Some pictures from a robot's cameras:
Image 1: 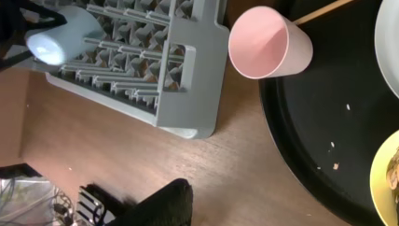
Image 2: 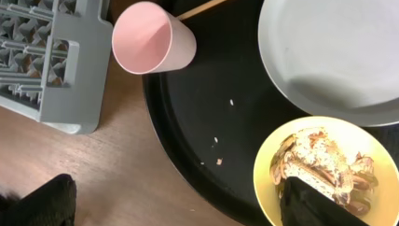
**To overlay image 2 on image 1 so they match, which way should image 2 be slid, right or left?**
right

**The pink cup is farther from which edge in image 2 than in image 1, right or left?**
right

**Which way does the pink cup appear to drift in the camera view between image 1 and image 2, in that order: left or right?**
left

